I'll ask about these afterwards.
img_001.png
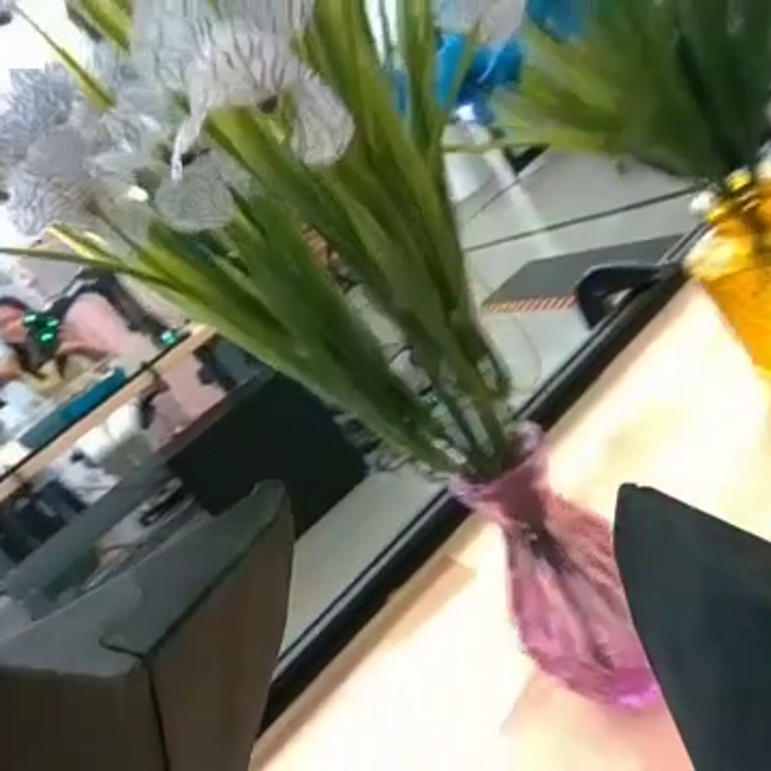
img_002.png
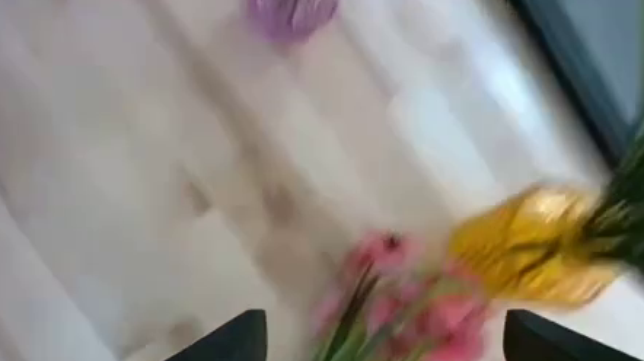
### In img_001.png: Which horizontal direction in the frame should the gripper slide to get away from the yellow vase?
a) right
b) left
b

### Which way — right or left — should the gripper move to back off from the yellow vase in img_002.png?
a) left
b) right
a

